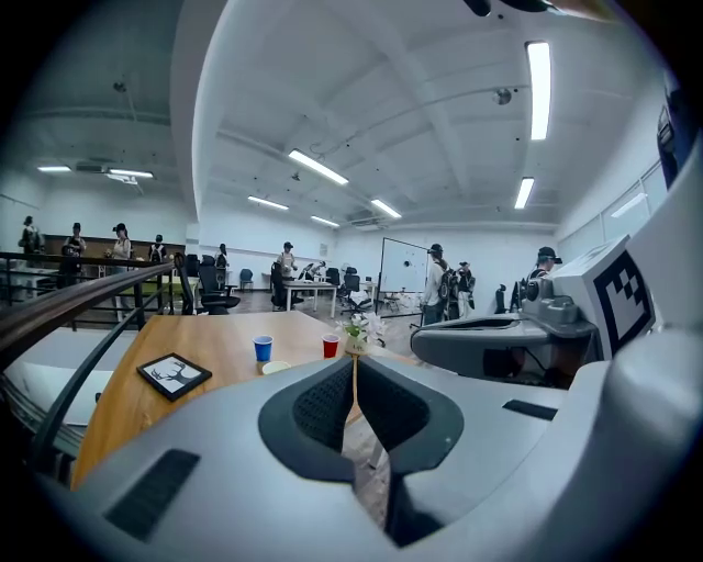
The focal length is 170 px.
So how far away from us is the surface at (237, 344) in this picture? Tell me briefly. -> I'd estimate 59 cm.
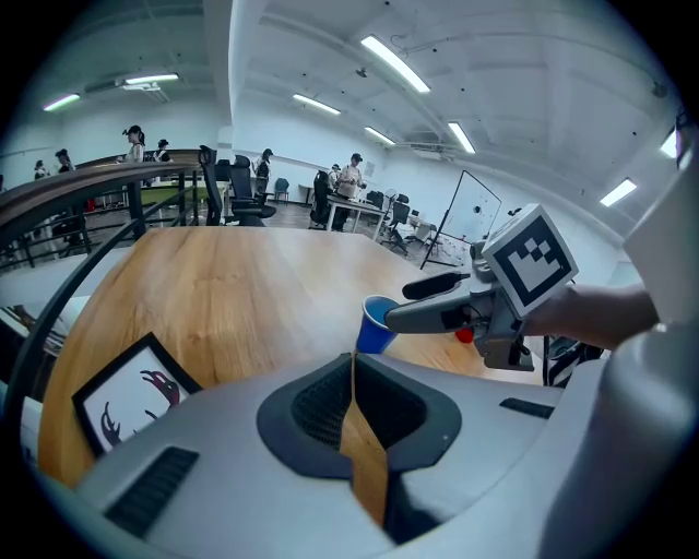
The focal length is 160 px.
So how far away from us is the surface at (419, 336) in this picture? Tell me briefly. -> I'd estimate 31 cm.
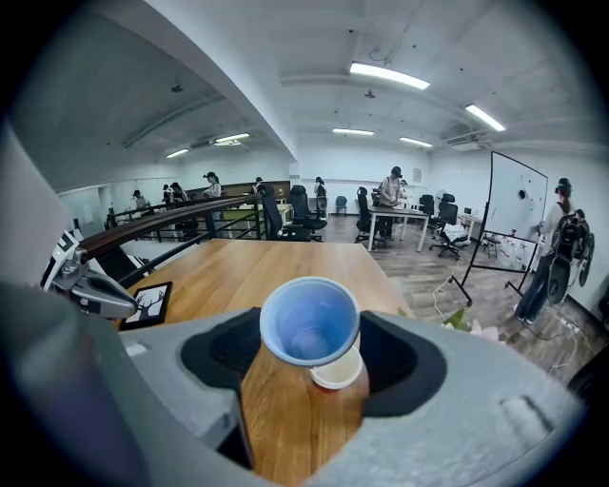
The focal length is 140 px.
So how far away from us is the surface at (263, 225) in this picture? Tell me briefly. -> I'd estimate 244 cm.
